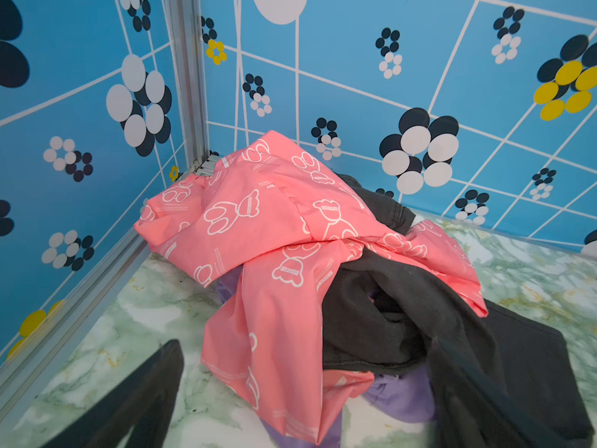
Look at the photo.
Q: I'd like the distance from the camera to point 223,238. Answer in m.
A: It's about 0.273 m away.
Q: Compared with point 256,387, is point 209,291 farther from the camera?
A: yep
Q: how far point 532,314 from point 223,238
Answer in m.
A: roughly 0.493 m
